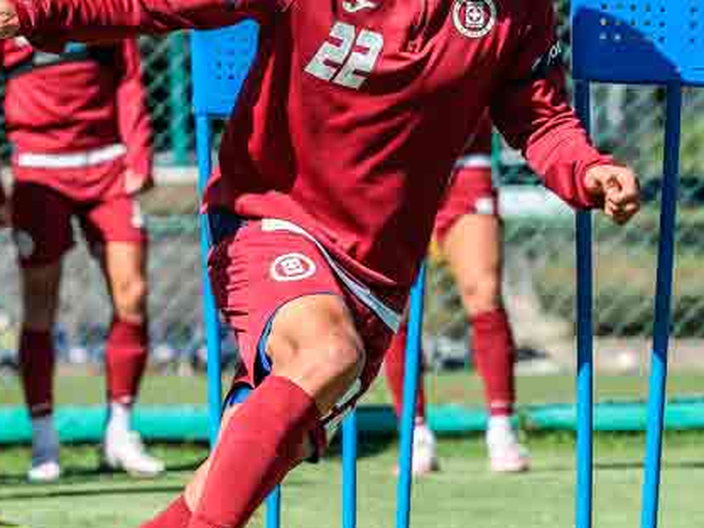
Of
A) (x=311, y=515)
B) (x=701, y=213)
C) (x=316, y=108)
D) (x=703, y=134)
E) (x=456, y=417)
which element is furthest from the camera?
(x=703, y=134)

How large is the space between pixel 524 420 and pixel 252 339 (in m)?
13.0

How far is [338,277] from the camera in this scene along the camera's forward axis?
450 inches

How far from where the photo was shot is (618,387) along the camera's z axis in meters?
28.7

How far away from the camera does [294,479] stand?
70.6 feet

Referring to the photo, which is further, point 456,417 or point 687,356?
point 687,356

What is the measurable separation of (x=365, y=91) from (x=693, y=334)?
19.6 m

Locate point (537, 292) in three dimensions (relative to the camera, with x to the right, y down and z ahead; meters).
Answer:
(1.17, 0.18, 33.94)

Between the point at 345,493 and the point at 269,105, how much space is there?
3079mm

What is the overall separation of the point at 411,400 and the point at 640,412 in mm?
10073

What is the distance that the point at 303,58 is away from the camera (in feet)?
37.4

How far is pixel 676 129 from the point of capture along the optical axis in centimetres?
1217

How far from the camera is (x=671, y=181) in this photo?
39.8 ft

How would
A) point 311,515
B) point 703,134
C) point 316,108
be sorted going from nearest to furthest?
point 316,108, point 311,515, point 703,134

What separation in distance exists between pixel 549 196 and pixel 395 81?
744 inches

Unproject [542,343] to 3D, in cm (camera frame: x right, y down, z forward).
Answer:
(121, 50, 3426)

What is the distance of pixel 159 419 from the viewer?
23.6m

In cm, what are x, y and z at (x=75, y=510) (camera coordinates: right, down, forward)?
(-101, 90, 1970)

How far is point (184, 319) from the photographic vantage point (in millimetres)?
31693

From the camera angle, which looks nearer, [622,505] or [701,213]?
[622,505]

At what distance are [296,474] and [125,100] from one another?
1670 millimetres

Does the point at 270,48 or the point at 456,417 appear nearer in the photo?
the point at 270,48

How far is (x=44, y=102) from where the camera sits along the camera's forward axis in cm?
2173
